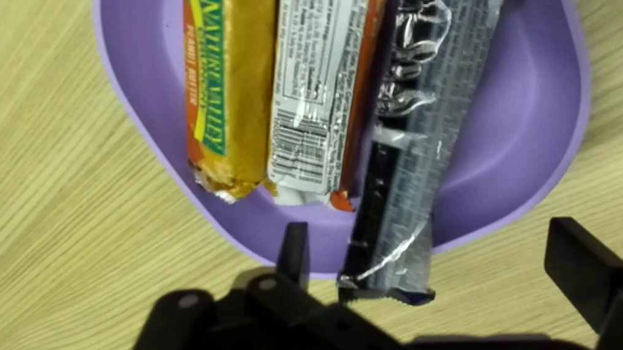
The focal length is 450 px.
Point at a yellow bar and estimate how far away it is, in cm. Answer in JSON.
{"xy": [234, 81], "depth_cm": 18.8}
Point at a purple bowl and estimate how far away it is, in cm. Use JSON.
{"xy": [512, 125], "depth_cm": 20.2}
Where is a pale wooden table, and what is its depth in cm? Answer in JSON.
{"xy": [37, 155], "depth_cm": 28.4}
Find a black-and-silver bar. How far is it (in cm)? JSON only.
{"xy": [417, 149], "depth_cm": 18.2}
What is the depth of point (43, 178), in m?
0.292
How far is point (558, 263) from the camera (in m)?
0.155
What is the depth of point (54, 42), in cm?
24.5
